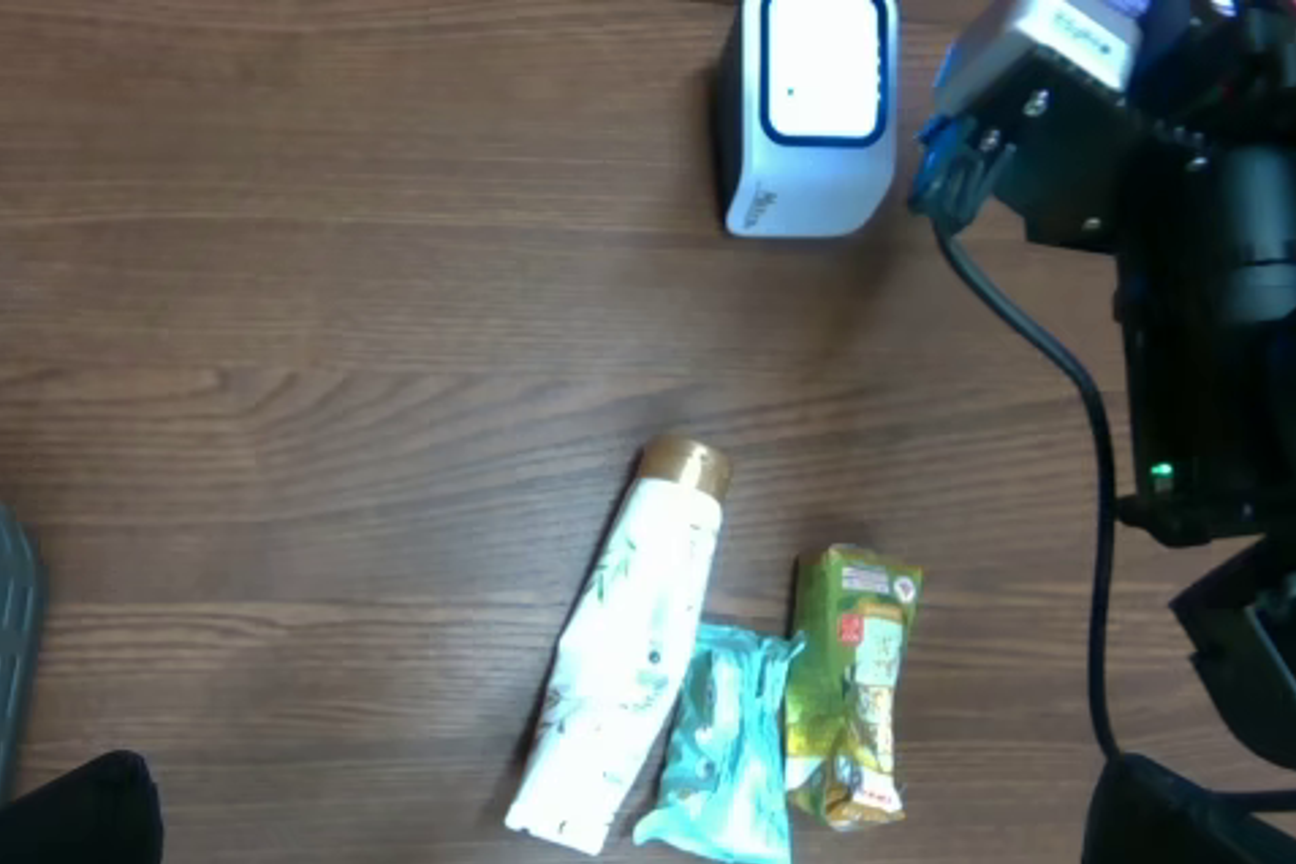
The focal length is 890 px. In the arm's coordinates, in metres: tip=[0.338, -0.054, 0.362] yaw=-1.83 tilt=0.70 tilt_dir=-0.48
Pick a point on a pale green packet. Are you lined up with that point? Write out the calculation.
Pale green packet: at (721, 816)
Spot straight below the gripper: (475, 715)
Offset right in the picture ≈ 0.118 m
Offset up in the picture ≈ -0.046 m
Picture right, in the arm's axes = (cos(yaw), sin(yaw)) = (cos(-1.83), sin(-1.83)) = (-0.256, -0.967)
Picture up, in the arm's axes = (-sin(yaw), cos(yaw)) = (0.967, -0.256)
Move = offset right × picture right + offset up × picture up = 0.118 × (-0.256, -0.967) + (-0.046) × (0.967, -0.256) = (-0.075, -0.102) m
New position = tip + move = (0.338, -0.054) + (-0.075, -0.102) = (0.263, -0.156) m
Distance to move = √((-0.075)² + (-0.102)²) = 0.127 m
Lined up (within 0.02 m)? 0.127 ≥ 0.02, so no
